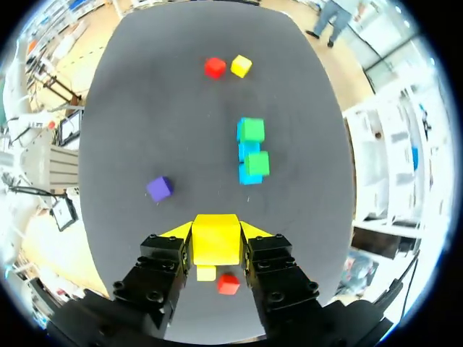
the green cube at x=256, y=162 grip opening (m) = 0.03
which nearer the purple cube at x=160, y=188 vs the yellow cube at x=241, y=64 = purple cube
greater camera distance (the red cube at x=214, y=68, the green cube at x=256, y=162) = red cube
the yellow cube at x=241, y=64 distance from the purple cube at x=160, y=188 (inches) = 11
